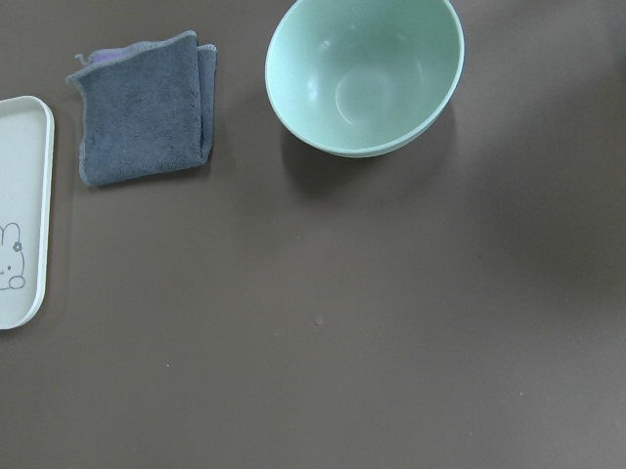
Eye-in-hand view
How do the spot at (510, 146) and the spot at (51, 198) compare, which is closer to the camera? The spot at (510, 146)
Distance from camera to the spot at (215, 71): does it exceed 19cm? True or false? True
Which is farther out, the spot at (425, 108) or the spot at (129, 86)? The spot at (129, 86)
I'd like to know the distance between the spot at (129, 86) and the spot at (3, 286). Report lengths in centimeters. 22.0cm
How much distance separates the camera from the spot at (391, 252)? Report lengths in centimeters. 33.3cm
